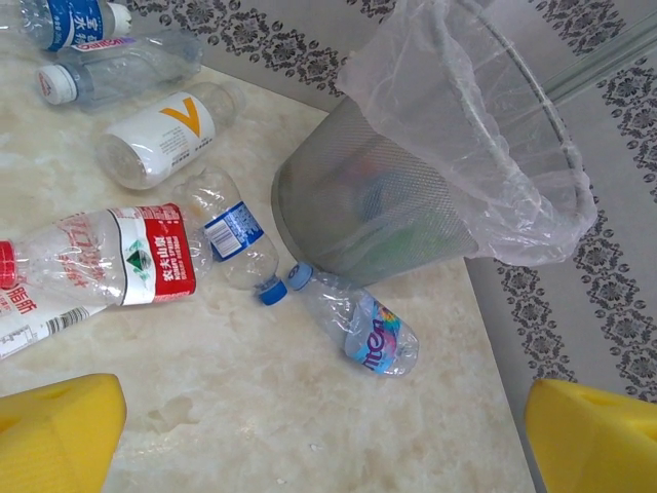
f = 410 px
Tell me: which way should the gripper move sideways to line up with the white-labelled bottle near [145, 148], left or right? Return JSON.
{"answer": "left"}
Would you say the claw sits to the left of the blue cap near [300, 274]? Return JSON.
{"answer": false}
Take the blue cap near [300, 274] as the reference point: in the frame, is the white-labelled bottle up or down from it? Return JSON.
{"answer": "up"}
